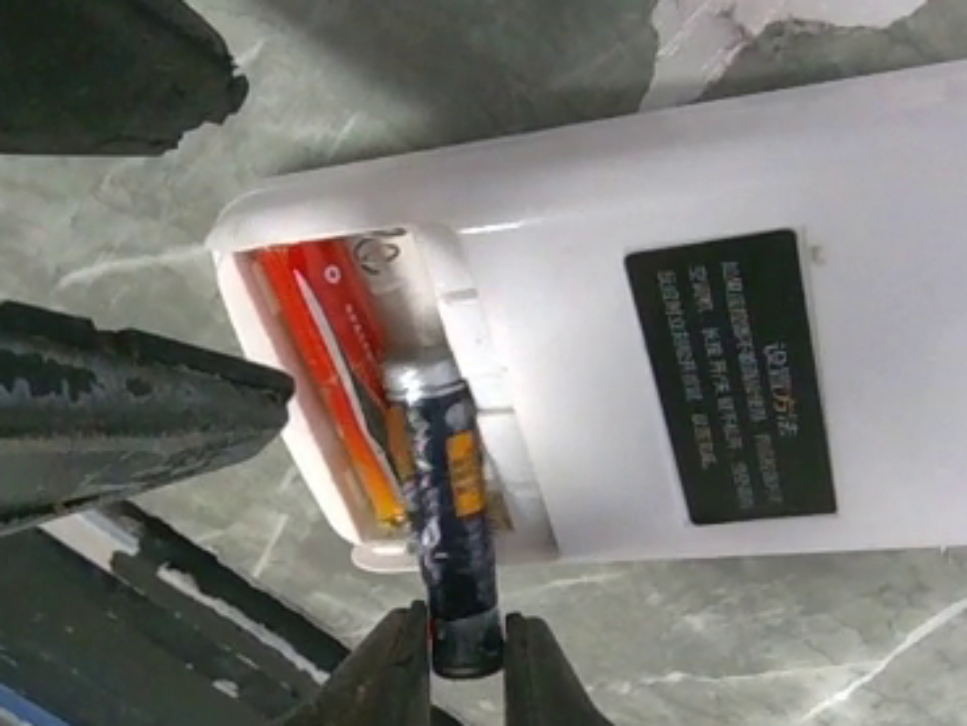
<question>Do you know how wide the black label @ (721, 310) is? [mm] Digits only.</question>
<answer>17</answer>
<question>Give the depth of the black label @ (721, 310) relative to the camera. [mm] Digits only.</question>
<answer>116</answer>
